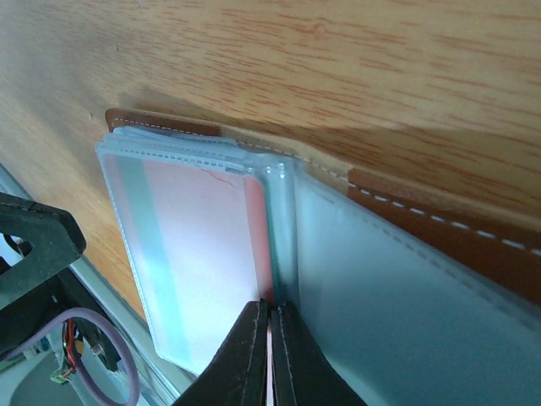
* **point (x=279, y=84) depth estimate:** 7.2 centimeters
* **point (x=196, y=18) observed depth:** 8.1 centimeters
* **lens-to-point (x=527, y=234) distance:** 5.0 centimeters
